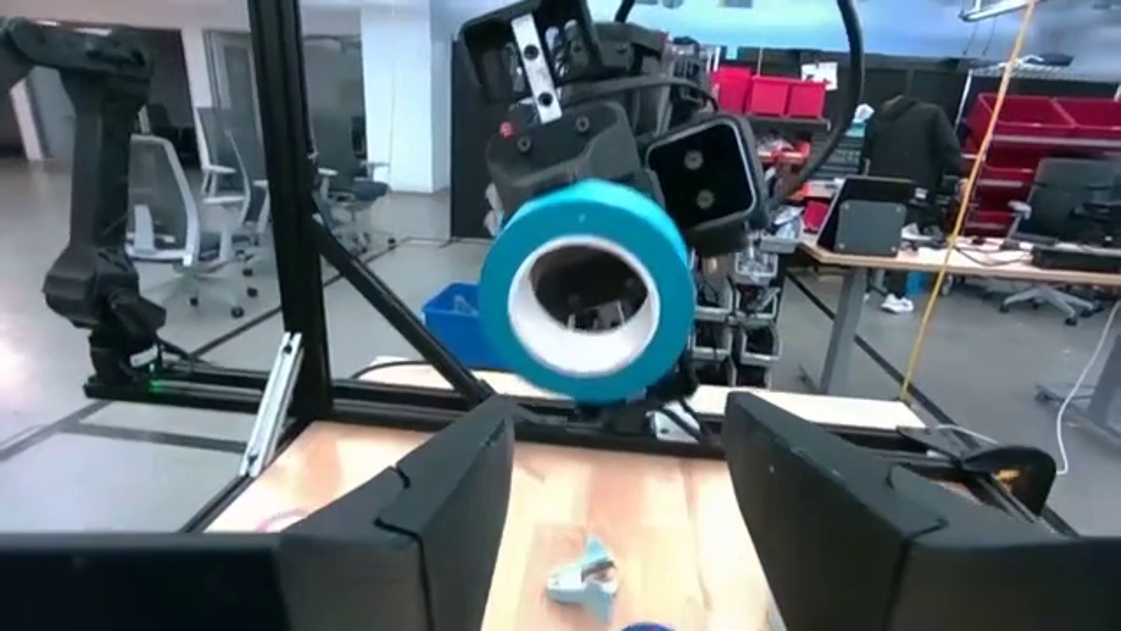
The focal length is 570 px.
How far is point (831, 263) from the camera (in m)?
1.999
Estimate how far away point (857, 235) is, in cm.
200.2
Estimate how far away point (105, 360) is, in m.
0.655
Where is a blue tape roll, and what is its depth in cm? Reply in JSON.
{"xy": [598, 367], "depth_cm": 17.1}
